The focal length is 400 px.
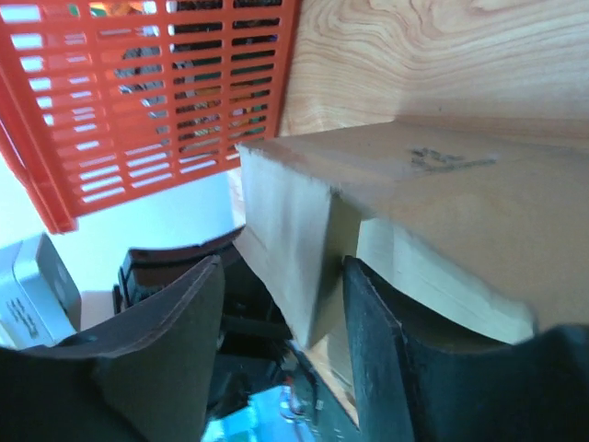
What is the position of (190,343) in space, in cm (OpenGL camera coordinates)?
(-2.5, -2.9, -9.3)

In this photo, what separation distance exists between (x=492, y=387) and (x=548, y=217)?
67 mm

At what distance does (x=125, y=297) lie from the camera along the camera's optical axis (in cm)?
20.0

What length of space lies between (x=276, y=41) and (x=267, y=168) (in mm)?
205

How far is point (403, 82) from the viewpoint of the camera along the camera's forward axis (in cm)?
23.1

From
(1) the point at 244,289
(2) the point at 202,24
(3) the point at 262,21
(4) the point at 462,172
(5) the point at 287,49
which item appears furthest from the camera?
(5) the point at 287,49

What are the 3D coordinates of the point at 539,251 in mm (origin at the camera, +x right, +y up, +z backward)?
(51, -6, -82)

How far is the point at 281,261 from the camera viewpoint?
6.47 inches

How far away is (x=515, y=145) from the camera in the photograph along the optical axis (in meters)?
0.166

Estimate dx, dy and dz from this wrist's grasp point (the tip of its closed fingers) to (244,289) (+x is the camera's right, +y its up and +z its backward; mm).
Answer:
(-18, -21, -73)

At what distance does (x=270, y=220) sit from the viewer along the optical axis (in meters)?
0.176

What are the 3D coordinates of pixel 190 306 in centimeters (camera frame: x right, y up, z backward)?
(-2.5, -2.1, -9.5)

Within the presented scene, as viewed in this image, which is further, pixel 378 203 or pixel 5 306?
pixel 5 306

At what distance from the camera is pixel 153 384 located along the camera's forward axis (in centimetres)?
6.8

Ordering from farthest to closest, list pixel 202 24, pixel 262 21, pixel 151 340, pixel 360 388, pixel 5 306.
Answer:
1. pixel 262 21
2. pixel 202 24
3. pixel 5 306
4. pixel 360 388
5. pixel 151 340

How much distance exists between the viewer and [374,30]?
9.61 inches

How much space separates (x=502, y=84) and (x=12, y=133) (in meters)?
0.304

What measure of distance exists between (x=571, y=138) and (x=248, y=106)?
0.900 ft

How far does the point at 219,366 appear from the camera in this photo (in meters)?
0.205

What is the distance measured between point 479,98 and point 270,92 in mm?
226

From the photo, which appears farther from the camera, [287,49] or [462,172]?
[287,49]

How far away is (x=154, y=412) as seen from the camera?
7.0 centimetres

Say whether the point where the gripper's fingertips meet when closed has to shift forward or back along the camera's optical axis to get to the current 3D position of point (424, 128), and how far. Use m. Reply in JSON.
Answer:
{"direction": "forward", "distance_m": 0.060}

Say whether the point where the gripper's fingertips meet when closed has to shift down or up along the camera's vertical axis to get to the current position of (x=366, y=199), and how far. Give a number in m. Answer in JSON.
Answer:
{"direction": "up", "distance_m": 0.023}

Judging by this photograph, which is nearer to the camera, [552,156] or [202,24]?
[552,156]

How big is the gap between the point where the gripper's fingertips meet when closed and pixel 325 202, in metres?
0.039

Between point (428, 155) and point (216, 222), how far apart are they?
0.677 m
